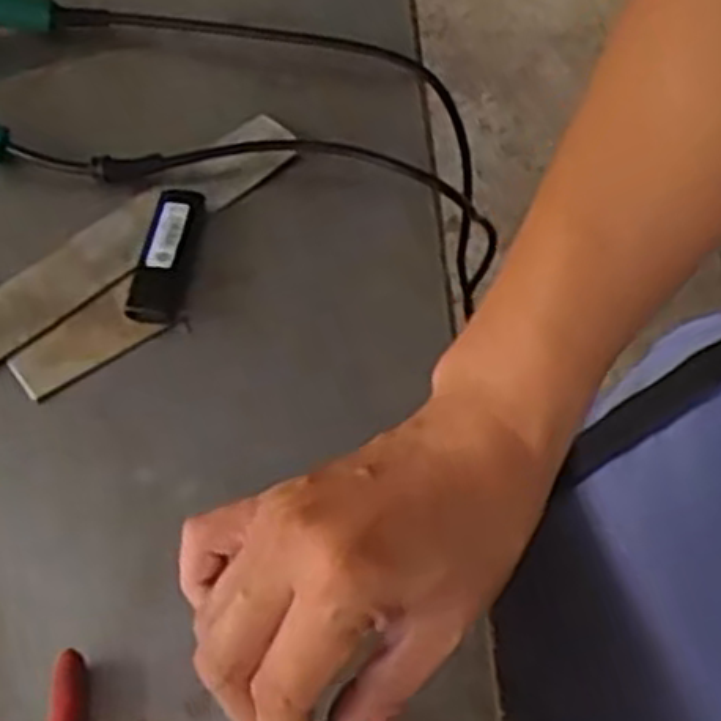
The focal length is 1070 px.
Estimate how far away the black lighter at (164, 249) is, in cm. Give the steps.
Edges: (186, 189), (148, 323)
Real size ≈ 7.0 cm
Apparent size = √((186 − 148)² + (323 − 189)²) = 139 px
Depth = focal length × real size / apparent size = 1070 × 7.0 / 139 = 53.9 cm
